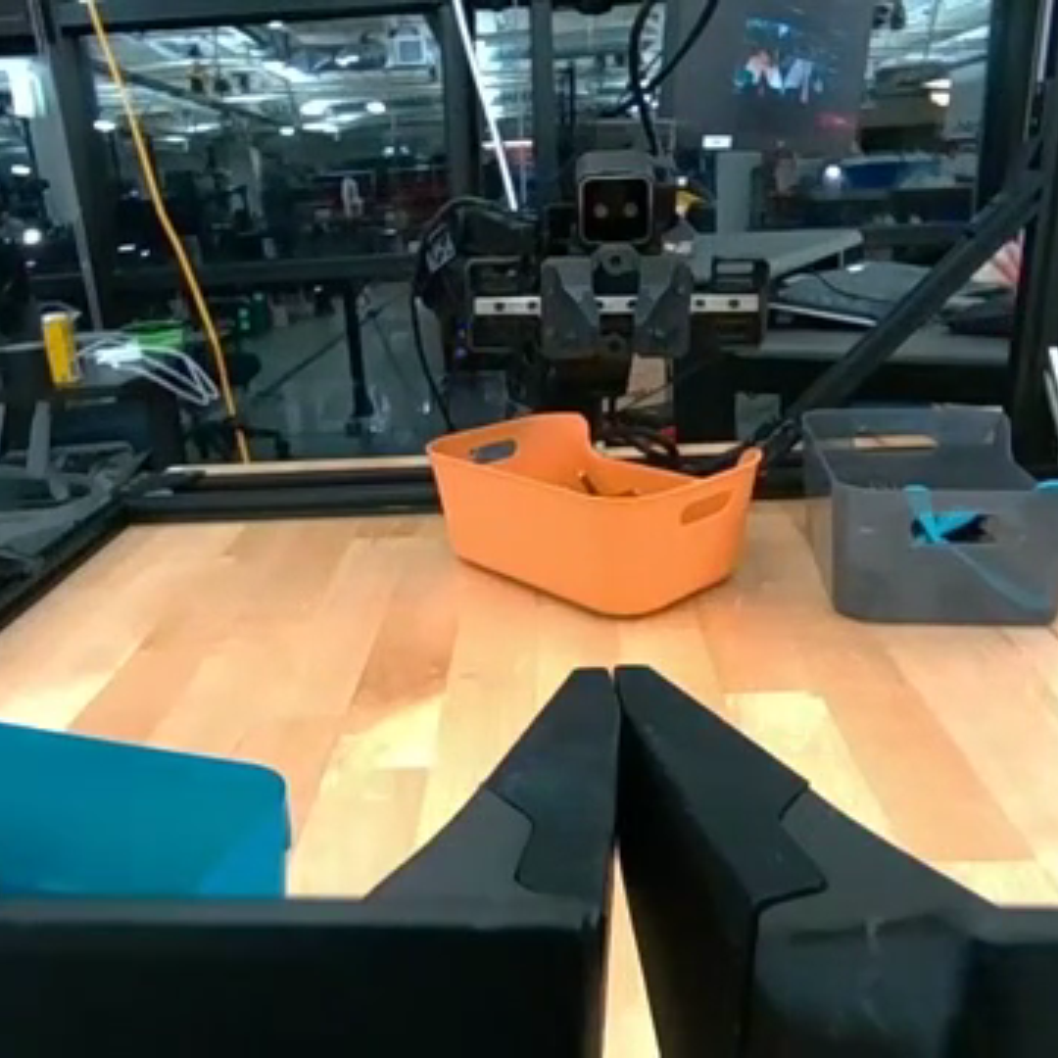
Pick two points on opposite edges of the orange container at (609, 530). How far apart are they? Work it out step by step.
Real span ≈ 19.8 cm
Edges: (437, 484), (740, 544)
Apparent span = √((740 - 437)² + (544 - 484)²) = 309 px
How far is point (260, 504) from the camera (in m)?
0.775
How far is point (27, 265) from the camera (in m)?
3.226
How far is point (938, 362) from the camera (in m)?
0.934
